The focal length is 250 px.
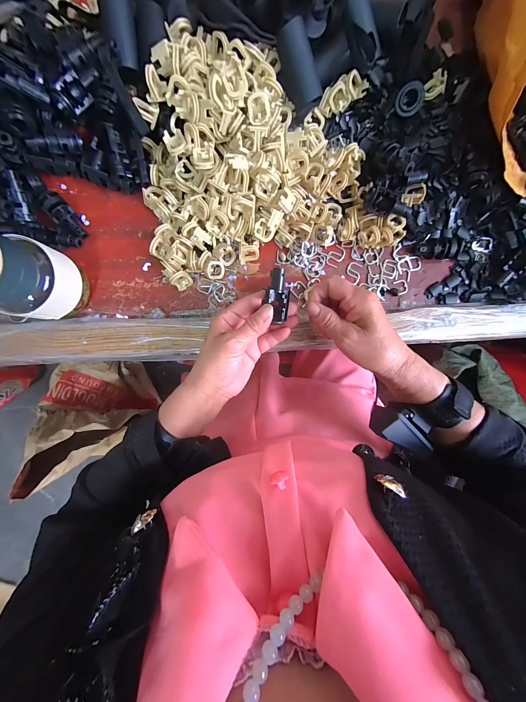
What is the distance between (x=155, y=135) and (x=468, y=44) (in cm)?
41.4

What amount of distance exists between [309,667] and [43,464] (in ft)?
2.06

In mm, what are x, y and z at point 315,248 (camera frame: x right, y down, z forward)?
(67, -132, 321)

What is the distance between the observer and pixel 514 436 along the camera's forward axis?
9.28 inches

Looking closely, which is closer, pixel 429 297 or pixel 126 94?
pixel 126 94

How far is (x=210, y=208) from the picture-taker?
277 millimetres

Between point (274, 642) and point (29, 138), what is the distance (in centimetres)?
46.3

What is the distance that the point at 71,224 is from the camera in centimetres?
29.0

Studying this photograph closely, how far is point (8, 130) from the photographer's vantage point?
249 mm

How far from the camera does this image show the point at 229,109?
24.3 cm

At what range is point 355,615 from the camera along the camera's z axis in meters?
0.11

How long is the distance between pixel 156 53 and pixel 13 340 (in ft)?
1.12

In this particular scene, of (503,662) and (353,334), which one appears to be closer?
(503,662)

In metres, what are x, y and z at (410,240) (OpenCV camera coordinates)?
(0.187, -0.140, 0.316)

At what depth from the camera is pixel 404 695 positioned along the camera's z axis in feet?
0.31

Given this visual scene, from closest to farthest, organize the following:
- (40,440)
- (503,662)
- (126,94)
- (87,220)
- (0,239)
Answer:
1. (503,662)
2. (0,239)
3. (126,94)
4. (87,220)
5. (40,440)

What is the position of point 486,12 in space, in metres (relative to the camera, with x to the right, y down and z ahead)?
(0.266, -0.403, 0.297)

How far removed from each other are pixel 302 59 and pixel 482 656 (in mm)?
450

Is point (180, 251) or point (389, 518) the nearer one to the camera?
point (389, 518)

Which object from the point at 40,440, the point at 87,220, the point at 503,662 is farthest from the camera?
the point at 40,440

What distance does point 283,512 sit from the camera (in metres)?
0.15

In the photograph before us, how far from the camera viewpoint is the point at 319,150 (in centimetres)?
28.1

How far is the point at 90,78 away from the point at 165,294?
0.733 ft
